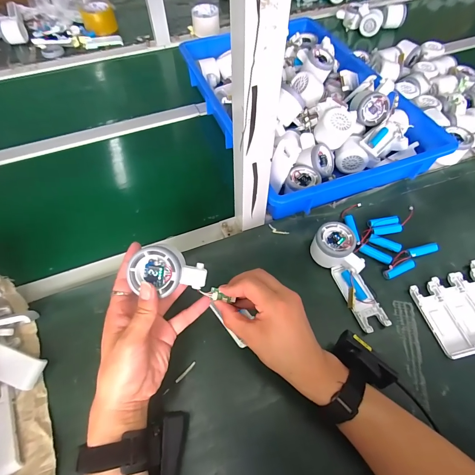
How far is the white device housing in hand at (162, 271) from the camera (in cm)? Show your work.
Endpoints: (127, 267), (206, 278)
Physical span ≈ 9.0 cm
Span in the image = sqrt((206 - 127)^2 + (278 - 267)^2) = 80 px
Focal length ≈ 290 px
Distance from the camera = focal length * physical span / span in the image = 290 * 9.0 / 80 = 32.6 cm
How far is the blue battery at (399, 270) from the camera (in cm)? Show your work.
Endpoints: (384, 277), (415, 262)
Physical span ≈ 5.2 cm
Span in the image = sqrt((415 - 384)^2 + (277 - 262)^2) = 34 px
Distance from the camera = focal length * physical span / span in the image = 290 * 5.2 / 34 = 44.4 cm
